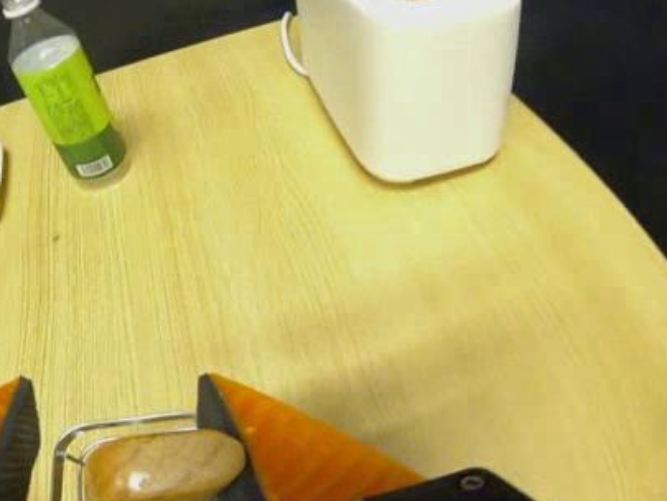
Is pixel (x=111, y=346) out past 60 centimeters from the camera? nope
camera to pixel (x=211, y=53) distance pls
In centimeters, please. 55.6 centimeters
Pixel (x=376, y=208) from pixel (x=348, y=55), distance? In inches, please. 4.9 inches
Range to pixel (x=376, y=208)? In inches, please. 15.6 inches
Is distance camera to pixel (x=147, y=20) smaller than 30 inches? yep
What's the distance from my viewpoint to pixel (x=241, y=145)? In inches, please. 17.7 inches
